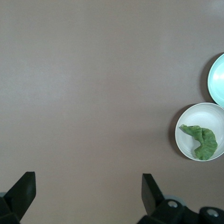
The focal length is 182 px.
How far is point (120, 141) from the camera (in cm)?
62.5
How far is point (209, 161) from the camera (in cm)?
63.5
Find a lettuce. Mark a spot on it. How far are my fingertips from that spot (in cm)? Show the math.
Where the fingertips would meet: pixel (88, 182), depth: about 16.4 cm
Lettuce: pixel (200, 141), depth: about 59.9 cm
Ahead = object depth - fingertip depth = 59.9 - 16.4 = 43.5 cm
Right of the fingertips: about 34.6 cm
Down from the fingertips: about 3.0 cm
Total distance = sqrt(ahead^2 + right^2 + down^2) = sqrt(43.5^2 + 34.6^2 + 3.0^2) = 55.7 cm
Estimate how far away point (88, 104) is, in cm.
61.1
